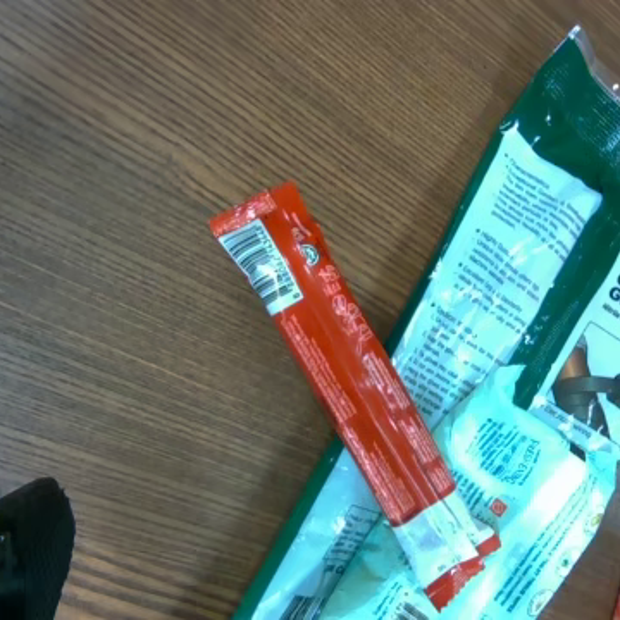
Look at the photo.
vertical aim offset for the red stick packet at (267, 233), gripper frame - up 12 millimetres
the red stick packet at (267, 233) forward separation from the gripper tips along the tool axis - 113 millimetres
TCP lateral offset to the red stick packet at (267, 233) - left 32 millimetres
